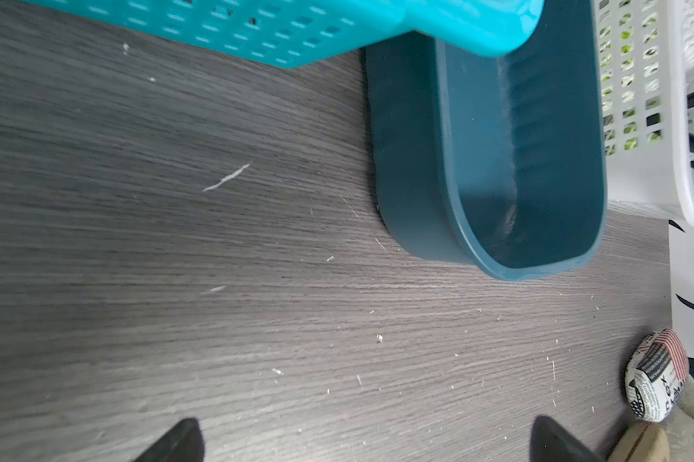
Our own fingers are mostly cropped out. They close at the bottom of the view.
> From the wrist camera, does the teal basket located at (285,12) show up left or right of the gripper?
left
> The teal basket: still ahead of the fingertips after they advance 4 centimetres in the direction they face? (Y/N)
Y
